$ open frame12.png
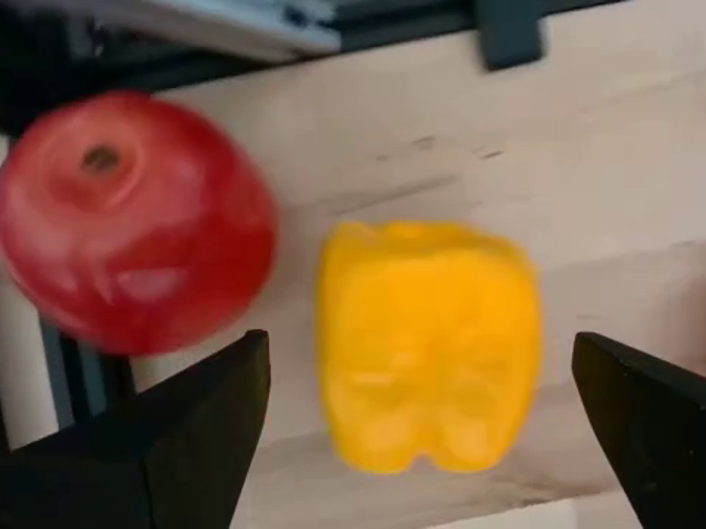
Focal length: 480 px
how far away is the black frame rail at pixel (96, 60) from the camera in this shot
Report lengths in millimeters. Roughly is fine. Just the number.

208

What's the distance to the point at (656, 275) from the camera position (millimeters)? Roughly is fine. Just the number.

188

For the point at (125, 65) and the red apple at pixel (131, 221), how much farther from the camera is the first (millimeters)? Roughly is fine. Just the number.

72

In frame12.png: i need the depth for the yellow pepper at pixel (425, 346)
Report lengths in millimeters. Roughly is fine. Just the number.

134

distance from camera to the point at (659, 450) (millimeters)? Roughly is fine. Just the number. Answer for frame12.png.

75

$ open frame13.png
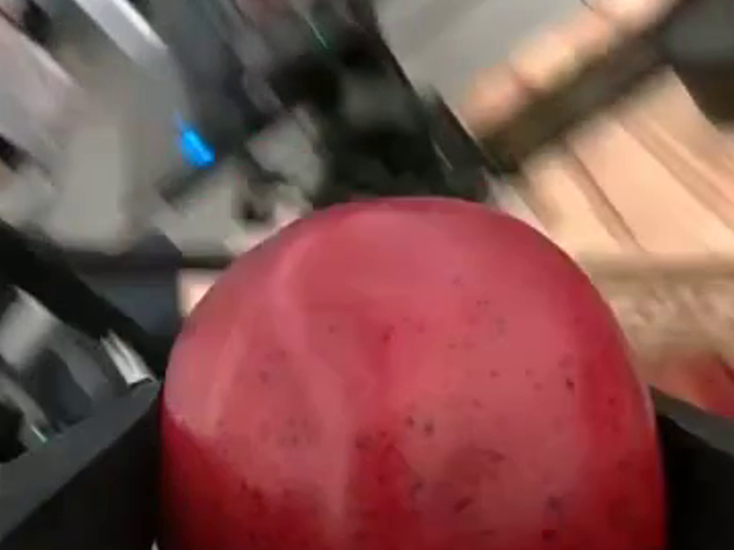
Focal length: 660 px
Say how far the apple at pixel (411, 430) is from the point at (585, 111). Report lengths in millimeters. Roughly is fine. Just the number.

677

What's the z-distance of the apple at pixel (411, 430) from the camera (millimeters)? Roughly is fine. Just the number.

74

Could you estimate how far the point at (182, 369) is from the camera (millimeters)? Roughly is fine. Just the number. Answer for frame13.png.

89

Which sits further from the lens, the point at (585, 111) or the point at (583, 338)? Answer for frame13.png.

point at (585, 111)

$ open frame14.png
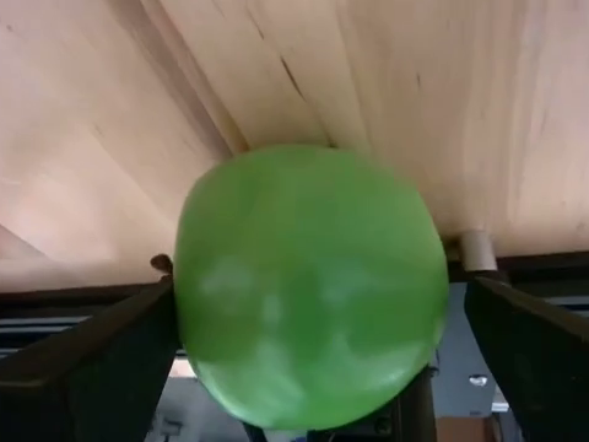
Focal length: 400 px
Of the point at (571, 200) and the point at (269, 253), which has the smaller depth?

point at (269, 253)

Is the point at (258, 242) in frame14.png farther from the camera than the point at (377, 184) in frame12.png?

No

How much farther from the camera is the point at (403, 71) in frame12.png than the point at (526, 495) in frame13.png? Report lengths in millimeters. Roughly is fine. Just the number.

125

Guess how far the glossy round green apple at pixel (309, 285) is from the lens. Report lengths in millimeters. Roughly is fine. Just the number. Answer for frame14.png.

88

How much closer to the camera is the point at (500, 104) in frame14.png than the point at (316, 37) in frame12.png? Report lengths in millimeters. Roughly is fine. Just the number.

82

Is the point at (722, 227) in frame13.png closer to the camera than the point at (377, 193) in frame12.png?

No

